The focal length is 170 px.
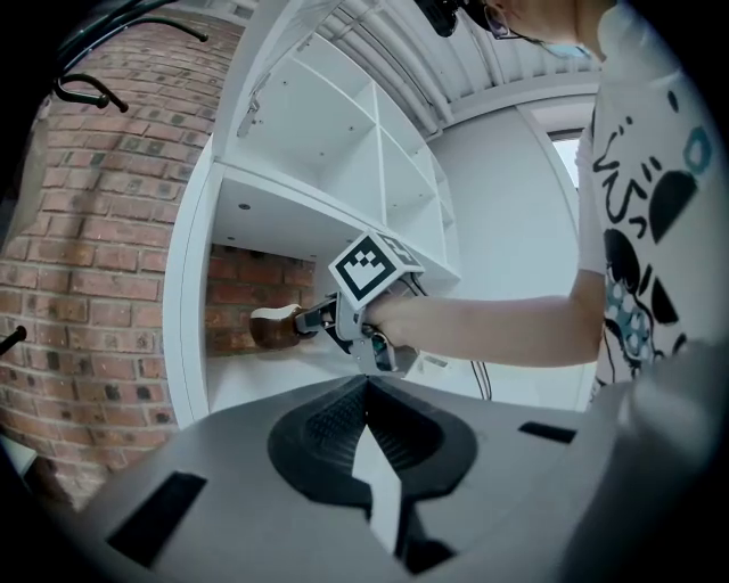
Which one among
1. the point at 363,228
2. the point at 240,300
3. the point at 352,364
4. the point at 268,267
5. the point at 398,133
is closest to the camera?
the point at 363,228

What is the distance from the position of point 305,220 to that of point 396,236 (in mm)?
194

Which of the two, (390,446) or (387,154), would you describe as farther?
(387,154)

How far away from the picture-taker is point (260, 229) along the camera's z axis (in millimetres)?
246

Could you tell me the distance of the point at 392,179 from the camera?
0.568 m

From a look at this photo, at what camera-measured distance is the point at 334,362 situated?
12.86 inches

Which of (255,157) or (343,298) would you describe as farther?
(255,157)

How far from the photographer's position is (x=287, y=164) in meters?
0.422

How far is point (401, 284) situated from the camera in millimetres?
197

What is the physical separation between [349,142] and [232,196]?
1.363 feet

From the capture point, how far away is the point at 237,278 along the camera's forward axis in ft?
1.236

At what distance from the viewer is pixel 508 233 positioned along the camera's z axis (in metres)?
0.750

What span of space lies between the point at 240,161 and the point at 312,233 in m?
0.157

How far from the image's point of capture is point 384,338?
19.1 centimetres

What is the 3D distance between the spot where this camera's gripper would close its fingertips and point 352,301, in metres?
0.077

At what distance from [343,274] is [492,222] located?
104.8 cm

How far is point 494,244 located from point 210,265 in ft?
3.874

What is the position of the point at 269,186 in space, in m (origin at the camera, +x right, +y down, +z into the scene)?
(-0.105, -0.116, 0.160)

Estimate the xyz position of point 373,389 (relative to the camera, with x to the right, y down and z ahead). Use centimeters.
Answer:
(0.5, 6.0, 9.5)

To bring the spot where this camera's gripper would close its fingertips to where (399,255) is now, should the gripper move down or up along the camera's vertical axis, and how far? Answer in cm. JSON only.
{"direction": "up", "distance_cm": 8.9}

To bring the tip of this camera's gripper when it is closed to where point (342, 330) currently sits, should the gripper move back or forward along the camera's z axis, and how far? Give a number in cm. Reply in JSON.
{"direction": "forward", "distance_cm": 8.1}

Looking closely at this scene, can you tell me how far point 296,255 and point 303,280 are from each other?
136 millimetres

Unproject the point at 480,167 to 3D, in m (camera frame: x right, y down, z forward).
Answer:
(0.839, -0.886, 0.948)

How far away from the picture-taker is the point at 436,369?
0.823m

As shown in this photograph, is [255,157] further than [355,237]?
Yes

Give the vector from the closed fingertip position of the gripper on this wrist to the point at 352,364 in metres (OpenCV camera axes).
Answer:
(-0.030, 0.091, 0.206)

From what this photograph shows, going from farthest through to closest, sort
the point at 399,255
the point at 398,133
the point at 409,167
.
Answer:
the point at 398,133 → the point at 409,167 → the point at 399,255
